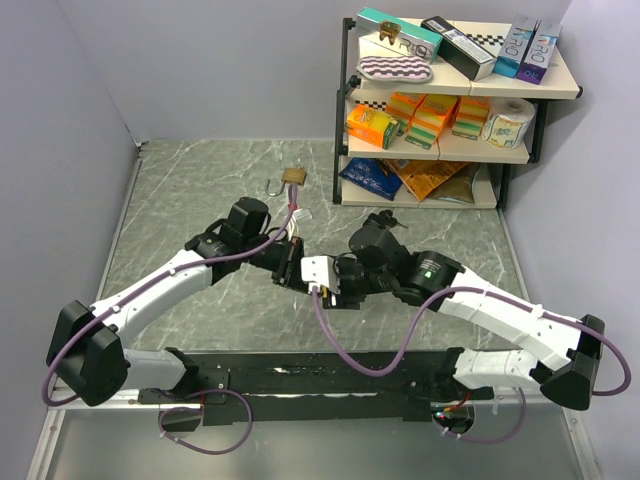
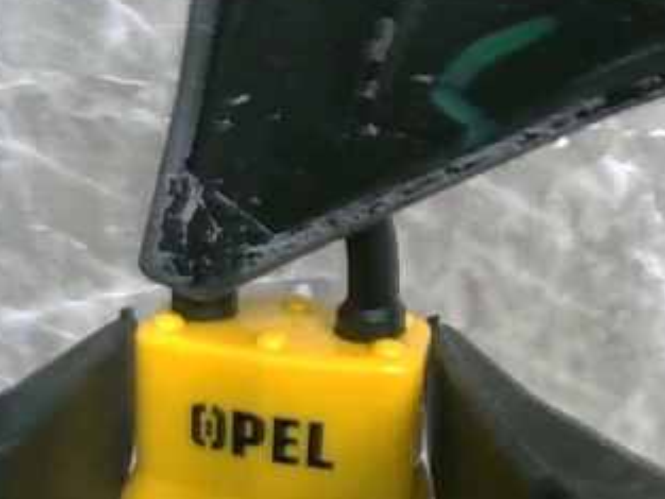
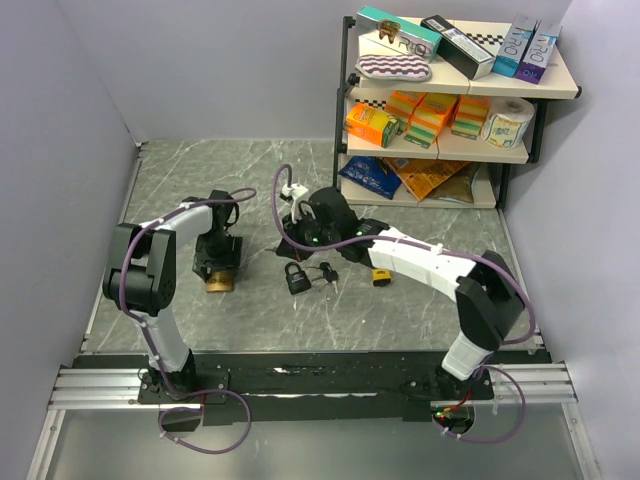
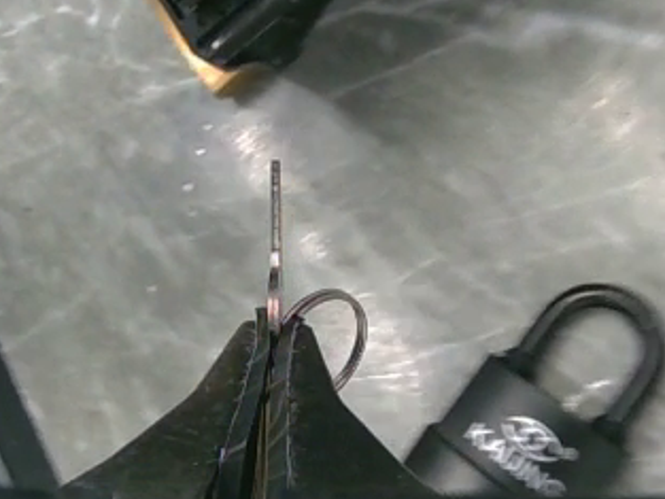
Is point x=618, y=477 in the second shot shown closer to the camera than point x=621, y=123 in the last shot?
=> Yes
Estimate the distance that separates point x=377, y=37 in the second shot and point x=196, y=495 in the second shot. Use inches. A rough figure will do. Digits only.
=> 3
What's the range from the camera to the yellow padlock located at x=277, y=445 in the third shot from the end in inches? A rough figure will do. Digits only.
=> 5
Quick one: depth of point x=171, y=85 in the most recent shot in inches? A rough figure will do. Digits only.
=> 14
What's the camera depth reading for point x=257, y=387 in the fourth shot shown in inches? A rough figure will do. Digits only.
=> 4
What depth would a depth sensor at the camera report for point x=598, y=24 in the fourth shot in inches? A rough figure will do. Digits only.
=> 11
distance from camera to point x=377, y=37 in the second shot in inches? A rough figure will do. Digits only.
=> 4
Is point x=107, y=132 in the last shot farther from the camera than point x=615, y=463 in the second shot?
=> Yes
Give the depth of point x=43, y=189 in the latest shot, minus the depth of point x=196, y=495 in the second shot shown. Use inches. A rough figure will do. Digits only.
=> 10
